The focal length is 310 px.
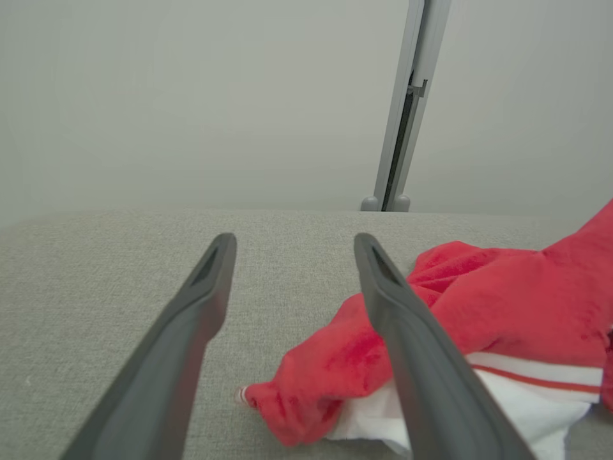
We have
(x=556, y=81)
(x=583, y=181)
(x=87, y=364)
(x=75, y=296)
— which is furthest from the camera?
(x=583, y=181)

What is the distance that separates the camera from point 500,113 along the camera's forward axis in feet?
2.23

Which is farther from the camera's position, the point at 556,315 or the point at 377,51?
the point at 377,51

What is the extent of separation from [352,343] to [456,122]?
26.90 inches

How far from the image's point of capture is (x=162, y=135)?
2.099ft

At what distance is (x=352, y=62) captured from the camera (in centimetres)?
60.6

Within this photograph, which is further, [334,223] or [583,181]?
[583,181]

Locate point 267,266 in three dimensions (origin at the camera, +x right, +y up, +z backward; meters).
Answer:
(-0.036, -0.034, -0.292)

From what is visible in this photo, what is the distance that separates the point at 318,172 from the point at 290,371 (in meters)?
0.59

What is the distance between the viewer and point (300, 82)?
61.6cm

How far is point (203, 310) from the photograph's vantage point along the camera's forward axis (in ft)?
0.25

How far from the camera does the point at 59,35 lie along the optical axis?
0.54m

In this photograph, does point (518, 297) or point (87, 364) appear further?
point (87, 364)

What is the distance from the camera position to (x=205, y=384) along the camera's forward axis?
0.18 metres

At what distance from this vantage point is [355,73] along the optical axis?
2.023ft

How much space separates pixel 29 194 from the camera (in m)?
0.67

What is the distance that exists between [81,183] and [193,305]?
767 mm

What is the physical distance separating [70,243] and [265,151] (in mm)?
431

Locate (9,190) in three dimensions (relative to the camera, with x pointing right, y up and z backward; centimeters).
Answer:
(-66.0, 9.0, -66.1)

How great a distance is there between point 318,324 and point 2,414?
0.651 feet

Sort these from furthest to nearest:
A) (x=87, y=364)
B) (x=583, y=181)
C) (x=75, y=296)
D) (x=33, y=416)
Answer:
(x=583, y=181) > (x=75, y=296) > (x=87, y=364) > (x=33, y=416)

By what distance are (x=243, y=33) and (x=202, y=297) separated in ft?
2.05

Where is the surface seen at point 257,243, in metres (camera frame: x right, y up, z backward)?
(-0.051, -0.014, -0.329)
